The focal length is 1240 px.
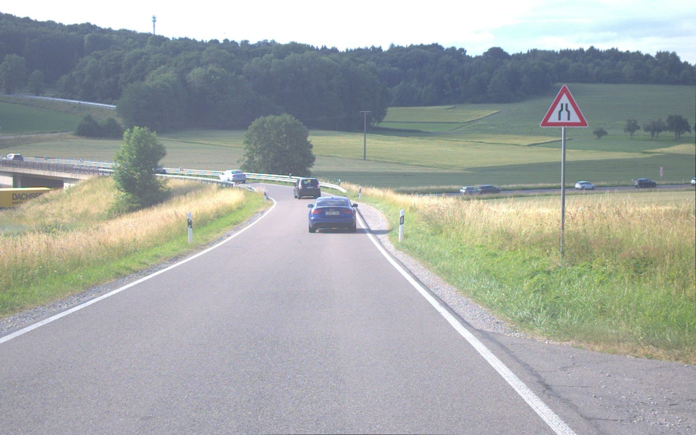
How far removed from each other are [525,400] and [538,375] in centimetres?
136

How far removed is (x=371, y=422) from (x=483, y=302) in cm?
1011

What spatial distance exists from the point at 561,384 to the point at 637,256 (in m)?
7.41

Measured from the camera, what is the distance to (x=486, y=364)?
11.2 m

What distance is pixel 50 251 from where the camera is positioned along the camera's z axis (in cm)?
2482

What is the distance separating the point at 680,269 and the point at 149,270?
13270mm

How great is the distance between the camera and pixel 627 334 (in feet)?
43.4

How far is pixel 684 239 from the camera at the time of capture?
17.5 meters

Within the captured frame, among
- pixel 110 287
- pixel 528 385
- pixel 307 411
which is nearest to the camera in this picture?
pixel 307 411

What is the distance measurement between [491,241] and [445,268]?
803cm

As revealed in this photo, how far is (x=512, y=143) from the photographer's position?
71.8ft

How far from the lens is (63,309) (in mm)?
17427

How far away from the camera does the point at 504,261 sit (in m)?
26.6

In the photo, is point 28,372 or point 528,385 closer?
point 528,385

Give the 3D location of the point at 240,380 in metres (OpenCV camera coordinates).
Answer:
(-0.87, 1.38, 10.30)

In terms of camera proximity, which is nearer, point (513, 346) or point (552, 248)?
point (513, 346)

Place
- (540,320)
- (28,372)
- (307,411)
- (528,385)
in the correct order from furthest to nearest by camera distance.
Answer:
(540,320)
(28,372)
(528,385)
(307,411)

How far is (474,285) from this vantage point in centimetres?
2062

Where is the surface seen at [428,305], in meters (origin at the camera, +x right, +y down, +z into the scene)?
(1.16, 1.29, 17.44)

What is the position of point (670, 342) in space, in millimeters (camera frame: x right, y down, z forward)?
(3246, 1280, 12399)

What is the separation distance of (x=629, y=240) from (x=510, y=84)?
12.4 feet

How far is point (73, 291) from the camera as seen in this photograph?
1976 cm

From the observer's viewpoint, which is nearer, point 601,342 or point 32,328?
point 601,342
